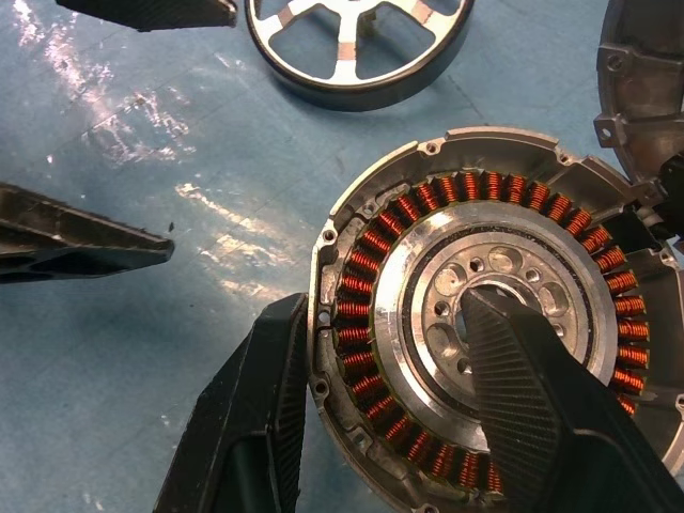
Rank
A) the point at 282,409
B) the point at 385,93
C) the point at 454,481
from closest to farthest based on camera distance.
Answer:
1. the point at 282,409
2. the point at 454,481
3. the point at 385,93

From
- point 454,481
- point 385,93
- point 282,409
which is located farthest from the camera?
point 385,93

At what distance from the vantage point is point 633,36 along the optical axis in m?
0.09

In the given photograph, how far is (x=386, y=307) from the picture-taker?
107mm

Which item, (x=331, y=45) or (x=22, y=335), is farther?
(x=331, y=45)

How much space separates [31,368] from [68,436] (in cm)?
2.2

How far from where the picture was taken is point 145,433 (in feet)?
0.36

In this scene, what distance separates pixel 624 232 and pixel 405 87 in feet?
0.25

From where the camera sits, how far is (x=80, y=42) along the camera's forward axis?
148mm

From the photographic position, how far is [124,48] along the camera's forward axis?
147mm

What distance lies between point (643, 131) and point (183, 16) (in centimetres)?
12.6

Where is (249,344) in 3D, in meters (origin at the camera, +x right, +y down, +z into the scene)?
(-0.017, 0.016, 0.079)

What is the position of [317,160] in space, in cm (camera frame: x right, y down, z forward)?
(-0.7, -3.1, 13.5)

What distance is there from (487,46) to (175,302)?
0.470 ft

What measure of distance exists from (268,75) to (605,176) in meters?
0.11

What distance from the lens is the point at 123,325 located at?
11.9 centimetres

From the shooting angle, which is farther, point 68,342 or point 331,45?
point 331,45

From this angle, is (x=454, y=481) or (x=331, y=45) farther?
(x=331, y=45)

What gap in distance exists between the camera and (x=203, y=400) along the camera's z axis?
0.228 feet

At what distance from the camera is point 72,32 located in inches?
5.89

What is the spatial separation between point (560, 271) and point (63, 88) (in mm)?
169

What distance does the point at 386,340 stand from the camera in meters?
0.10

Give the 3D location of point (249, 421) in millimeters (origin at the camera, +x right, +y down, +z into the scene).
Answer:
(-13, 24, 62)
